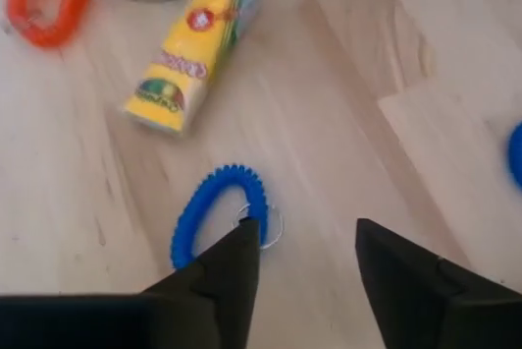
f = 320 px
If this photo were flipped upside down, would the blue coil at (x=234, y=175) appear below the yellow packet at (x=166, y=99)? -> no
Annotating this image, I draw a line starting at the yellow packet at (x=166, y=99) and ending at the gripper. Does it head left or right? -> right
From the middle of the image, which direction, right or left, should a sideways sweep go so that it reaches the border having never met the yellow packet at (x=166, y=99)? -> right
